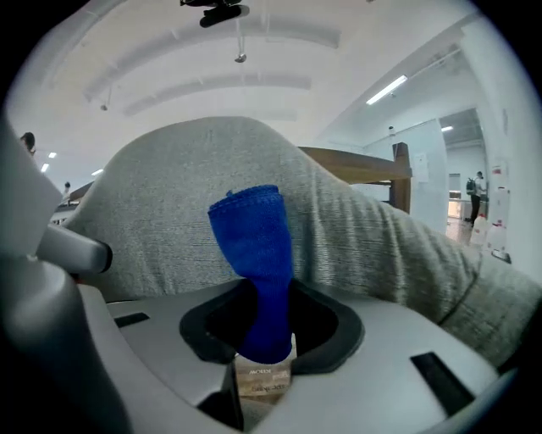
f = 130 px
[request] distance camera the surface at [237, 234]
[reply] 9.4 cm
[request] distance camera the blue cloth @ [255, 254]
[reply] 8.7 cm
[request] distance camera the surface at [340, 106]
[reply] 174.4 cm
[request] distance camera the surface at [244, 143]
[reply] 12.6 cm
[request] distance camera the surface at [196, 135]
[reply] 13.6 cm
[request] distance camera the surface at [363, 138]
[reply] 313.1 cm
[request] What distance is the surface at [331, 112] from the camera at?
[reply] 201.8 cm
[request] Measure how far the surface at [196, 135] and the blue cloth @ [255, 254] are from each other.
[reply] 16.5 cm
